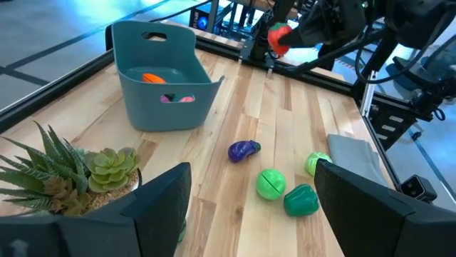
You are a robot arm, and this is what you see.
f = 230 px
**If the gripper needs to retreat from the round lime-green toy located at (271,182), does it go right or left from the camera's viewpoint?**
left

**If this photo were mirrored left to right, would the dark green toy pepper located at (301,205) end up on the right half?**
no

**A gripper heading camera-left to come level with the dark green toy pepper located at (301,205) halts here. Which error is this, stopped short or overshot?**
overshot

